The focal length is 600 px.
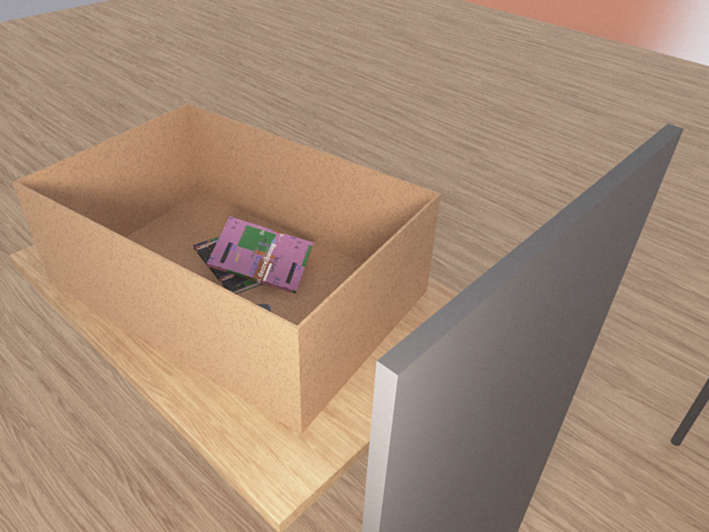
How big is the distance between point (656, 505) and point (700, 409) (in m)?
0.300

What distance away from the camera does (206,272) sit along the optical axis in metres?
1.177

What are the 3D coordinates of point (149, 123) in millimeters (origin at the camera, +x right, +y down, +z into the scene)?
(-409, -284, 1198)

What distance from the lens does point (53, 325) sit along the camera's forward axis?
212.0 centimetres

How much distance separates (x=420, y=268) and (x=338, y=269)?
0.625 ft

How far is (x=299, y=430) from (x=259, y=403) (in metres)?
0.079

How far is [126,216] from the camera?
1238mm

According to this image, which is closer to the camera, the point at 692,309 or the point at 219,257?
the point at 219,257

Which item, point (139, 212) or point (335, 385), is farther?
point (139, 212)

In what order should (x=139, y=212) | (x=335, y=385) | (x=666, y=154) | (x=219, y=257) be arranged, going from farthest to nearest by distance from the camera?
(x=139, y=212) → (x=219, y=257) → (x=335, y=385) → (x=666, y=154)

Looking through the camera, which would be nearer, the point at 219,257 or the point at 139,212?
the point at 219,257

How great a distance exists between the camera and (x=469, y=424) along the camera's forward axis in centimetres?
63.1

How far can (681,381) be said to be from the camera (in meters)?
2.021

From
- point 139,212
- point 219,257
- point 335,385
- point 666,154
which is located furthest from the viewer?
point 139,212

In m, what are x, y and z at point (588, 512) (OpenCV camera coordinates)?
(0.638, 0.674, 1.641)

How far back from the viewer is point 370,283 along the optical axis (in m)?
0.908

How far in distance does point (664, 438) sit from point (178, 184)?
1.598 meters

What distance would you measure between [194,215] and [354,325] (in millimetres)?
579

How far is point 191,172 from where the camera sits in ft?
4.437

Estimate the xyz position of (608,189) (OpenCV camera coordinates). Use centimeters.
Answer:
(26.9, -8.1, 63.5)

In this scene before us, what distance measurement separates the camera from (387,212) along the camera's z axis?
110.8 cm

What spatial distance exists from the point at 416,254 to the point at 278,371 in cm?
33.1

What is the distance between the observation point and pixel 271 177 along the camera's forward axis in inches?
48.69
